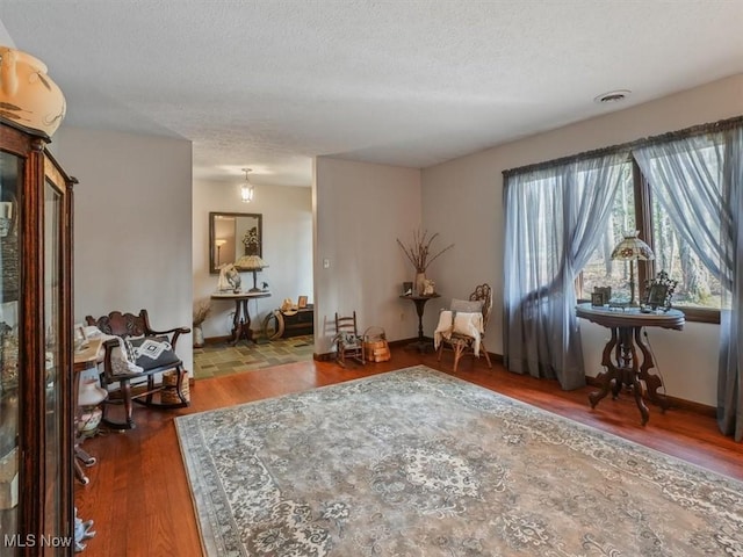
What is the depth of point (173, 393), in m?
3.342
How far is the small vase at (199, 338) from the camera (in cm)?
562.9
